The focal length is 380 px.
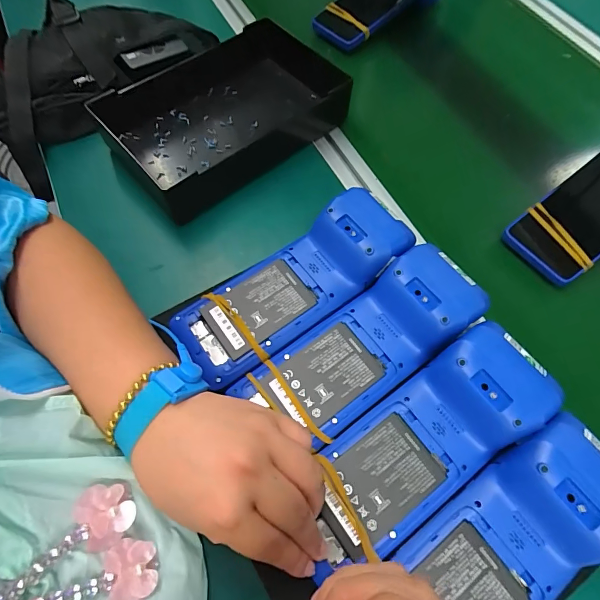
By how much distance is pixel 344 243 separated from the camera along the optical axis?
1.139ft

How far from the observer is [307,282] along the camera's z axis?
35.5 centimetres

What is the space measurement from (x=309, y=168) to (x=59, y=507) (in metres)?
0.394

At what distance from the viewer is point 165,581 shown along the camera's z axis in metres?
0.242

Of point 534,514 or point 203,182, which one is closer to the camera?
point 534,514

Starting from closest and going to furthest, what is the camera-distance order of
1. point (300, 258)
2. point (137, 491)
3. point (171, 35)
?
1. point (137, 491)
2. point (300, 258)
3. point (171, 35)

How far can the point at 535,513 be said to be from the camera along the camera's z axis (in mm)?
263

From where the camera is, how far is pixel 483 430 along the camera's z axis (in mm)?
284

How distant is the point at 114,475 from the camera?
0.802 feet

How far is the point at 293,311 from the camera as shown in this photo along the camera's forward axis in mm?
340

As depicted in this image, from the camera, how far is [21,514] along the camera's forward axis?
0.202 m

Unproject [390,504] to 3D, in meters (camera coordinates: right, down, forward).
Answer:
(0.065, 0.146, 0.276)

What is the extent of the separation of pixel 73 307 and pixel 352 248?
0.769 feet

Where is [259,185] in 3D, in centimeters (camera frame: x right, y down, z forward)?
(-4.7, -13.3, 44.7)

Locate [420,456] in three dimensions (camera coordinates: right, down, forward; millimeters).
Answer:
(90, 117, 288)

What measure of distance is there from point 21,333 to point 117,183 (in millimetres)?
229

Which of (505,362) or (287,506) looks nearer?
(287,506)

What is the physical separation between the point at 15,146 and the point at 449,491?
0.581 m

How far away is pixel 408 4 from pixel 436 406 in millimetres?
592

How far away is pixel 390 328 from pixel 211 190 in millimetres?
236

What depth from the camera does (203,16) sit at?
61.4 cm

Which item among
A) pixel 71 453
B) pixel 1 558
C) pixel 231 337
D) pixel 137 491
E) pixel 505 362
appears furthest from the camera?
pixel 231 337

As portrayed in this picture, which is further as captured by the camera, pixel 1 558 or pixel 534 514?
pixel 534 514
